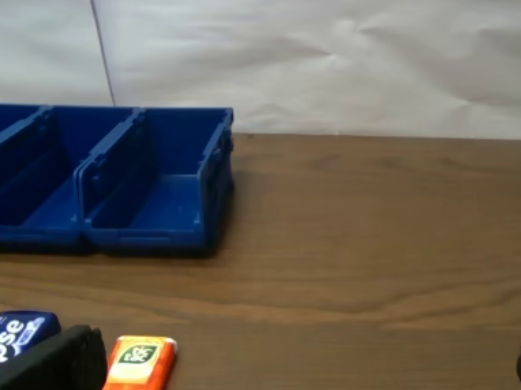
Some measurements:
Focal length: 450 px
Prompt: what's the forward distance to the blue pack at x=21, y=327 from the fingertips along the gripper's axis
Response: The blue pack at x=21, y=327 is 0.134 m ahead.

Prompt: Checking alignment with the blue pack at x=21, y=327: does the arm go left or right?
Response: That's left.

